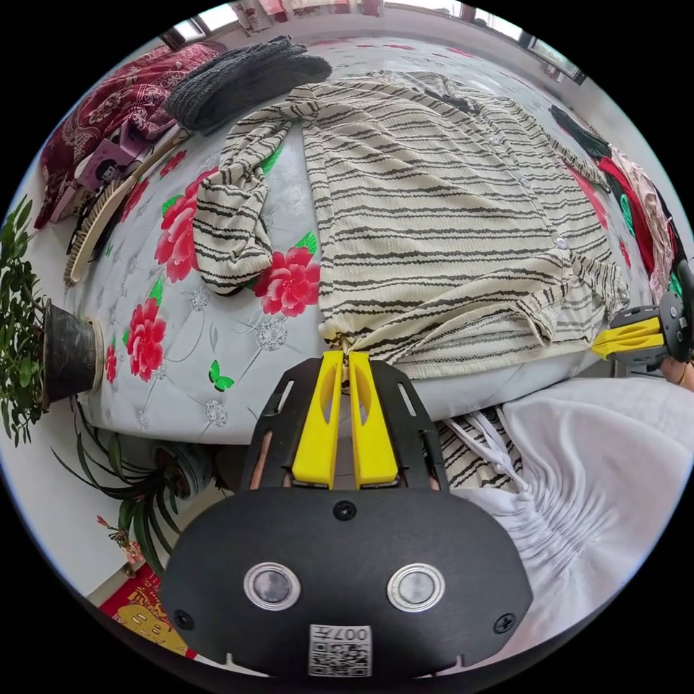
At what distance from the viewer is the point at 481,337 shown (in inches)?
7.93

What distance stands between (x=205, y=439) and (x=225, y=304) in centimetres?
19.5

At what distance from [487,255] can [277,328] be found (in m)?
0.266

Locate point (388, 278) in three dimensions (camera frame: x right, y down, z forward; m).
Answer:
(0.041, -0.078, 0.202)

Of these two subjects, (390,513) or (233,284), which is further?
(233,284)

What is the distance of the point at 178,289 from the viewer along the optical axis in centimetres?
23.3

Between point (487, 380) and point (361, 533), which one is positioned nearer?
point (361, 533)

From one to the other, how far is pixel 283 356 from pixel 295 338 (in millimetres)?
24

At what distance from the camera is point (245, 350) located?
0.218 m

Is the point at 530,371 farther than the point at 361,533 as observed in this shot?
Yes

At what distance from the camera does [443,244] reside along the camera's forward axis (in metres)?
0.199

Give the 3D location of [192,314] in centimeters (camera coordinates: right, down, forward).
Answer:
(-21.8, -5.3, 23.0)

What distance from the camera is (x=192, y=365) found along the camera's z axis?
227 millimetres

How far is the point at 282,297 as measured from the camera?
0.217m

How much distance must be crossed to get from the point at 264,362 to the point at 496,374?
265 mm

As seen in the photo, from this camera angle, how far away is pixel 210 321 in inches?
8.92

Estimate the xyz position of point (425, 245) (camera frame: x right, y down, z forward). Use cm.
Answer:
(8.5, -11.9, 19.9)

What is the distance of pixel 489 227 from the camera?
0.643 ft

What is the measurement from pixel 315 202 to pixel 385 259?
11.9 cm

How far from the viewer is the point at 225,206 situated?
0.621 feet

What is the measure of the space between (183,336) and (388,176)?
35.4 centimetres
